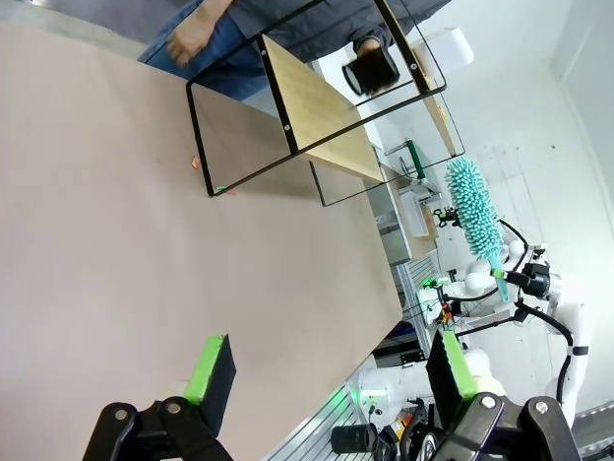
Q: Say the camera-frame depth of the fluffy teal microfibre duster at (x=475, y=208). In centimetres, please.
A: 81 centimetres.
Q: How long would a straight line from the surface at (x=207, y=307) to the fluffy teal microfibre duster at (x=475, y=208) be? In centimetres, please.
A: 68 centimetres.
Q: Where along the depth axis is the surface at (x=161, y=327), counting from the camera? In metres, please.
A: 0.38 metres.
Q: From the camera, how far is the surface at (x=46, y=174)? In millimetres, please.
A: 305 millimetres.
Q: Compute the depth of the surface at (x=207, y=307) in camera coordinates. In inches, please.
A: 18 inches.
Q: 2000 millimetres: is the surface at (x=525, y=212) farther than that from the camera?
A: Yep.
